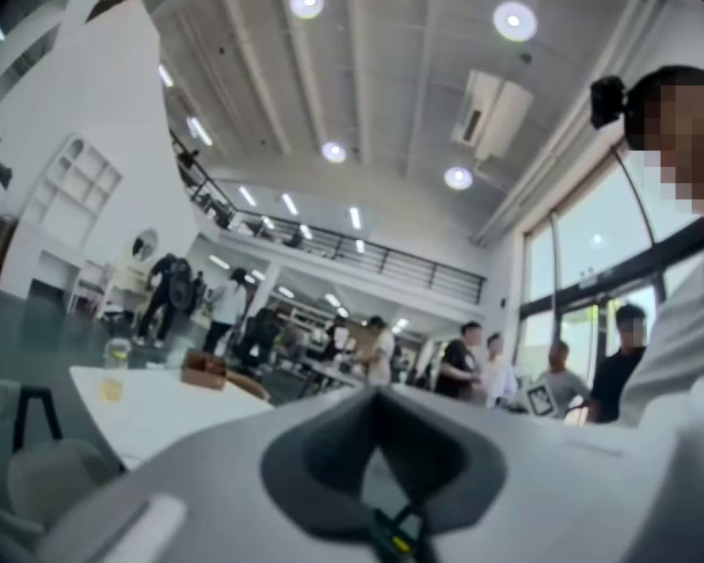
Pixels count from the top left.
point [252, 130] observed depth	19 feet.
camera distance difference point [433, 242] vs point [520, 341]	7 feet.
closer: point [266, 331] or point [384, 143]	Point [266, 331].
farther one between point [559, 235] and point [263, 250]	Point [263, 250].
